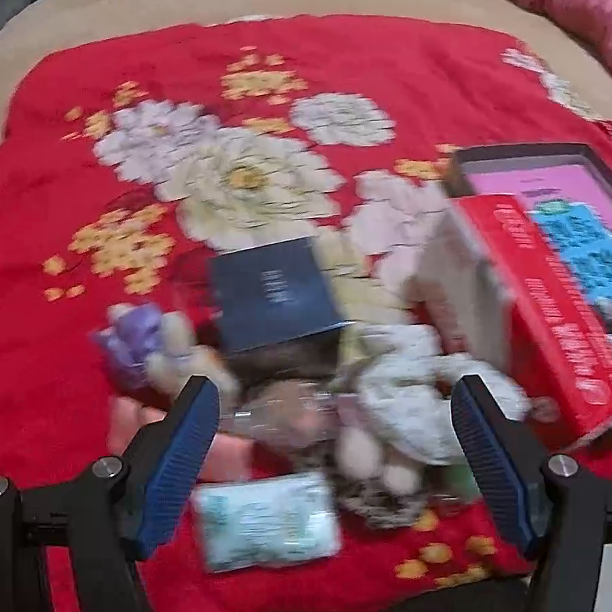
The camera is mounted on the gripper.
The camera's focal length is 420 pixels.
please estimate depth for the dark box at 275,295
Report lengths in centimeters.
25.4cm.
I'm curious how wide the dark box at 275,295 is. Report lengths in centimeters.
7.0cm.
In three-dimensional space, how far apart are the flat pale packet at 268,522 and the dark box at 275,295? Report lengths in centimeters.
13.5cm.
